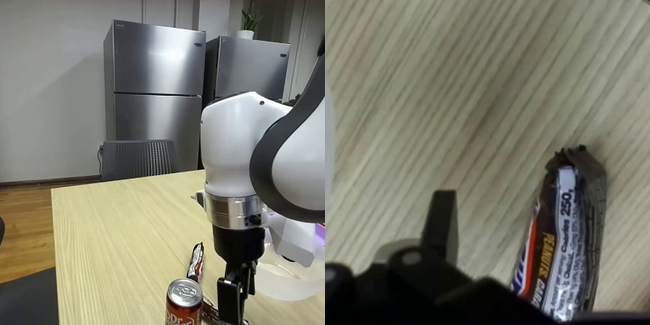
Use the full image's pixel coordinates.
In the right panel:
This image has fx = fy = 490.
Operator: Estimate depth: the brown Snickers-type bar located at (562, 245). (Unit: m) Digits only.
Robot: 0.188
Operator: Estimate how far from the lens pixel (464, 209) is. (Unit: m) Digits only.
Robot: 0.216
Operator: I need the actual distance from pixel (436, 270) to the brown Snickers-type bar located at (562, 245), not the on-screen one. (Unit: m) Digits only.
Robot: 0.090
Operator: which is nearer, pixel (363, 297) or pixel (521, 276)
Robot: pixel (363, 297)
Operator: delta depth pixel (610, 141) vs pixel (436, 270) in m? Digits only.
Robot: 0.102
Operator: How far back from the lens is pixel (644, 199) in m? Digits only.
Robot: 0.214
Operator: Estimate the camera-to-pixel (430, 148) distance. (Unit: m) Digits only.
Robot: 0.211
